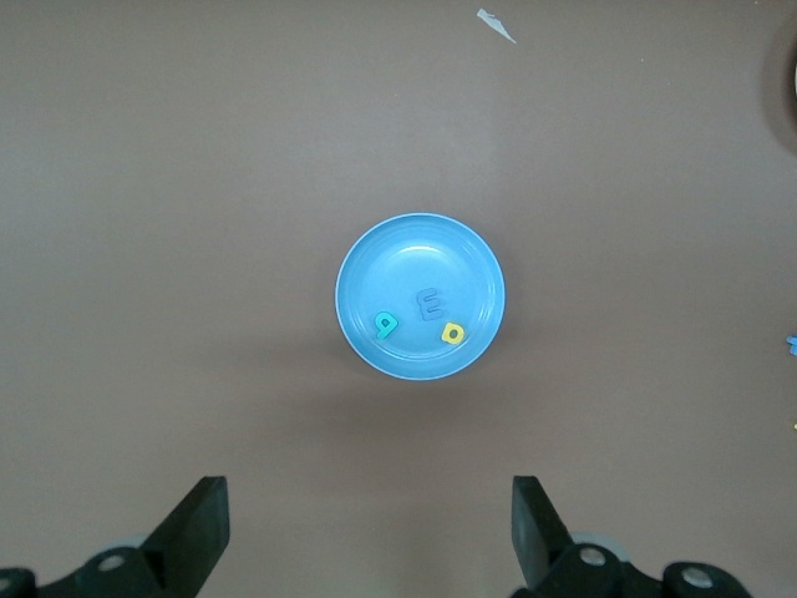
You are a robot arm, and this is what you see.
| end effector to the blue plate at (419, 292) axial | 42 cm |
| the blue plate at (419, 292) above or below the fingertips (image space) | Above |
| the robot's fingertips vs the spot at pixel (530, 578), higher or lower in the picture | Higher |
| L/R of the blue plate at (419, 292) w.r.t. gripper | Right |
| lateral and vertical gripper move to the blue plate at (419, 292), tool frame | 3 cm right; 4 cm up |
